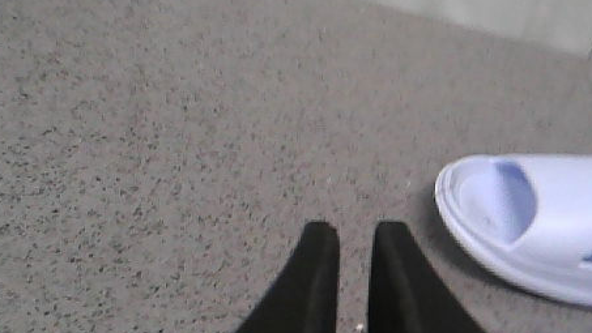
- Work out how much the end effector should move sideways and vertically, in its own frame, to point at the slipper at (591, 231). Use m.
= 0.123 right; 0.116 down
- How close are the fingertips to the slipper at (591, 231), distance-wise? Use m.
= 0.252
